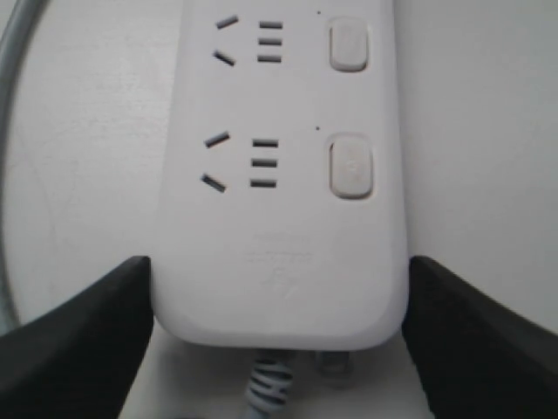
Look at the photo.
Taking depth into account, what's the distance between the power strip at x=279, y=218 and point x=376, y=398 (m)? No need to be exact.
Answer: 0.06
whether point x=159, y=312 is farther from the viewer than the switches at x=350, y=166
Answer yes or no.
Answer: no
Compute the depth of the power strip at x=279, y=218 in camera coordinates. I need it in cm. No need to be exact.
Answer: 12
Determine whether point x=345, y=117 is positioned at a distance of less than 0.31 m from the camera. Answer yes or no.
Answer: yes
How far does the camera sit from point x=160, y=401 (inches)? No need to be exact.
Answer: 3
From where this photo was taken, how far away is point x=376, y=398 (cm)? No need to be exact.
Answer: 13
